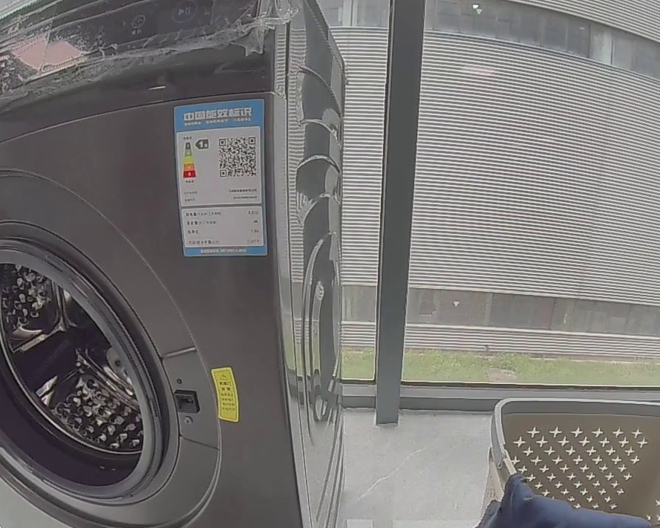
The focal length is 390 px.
| the basket at [613, 450] z distance from camera | 506 mm |
| distance from camera to the surface at [447, 277] | 1099 mm |
| the surface at [130, 449] z distance from camera | 471 mm |
| 3D distance between the basket at [613, 450] and the surface at [447, 277] | 672 mm |
| distance camera to the surface at [260, 311] | 308 mm |
| the surface at [165, 70] observed depth | 276 mm |
| depth to the surface at [557, 37] | 894 mm |
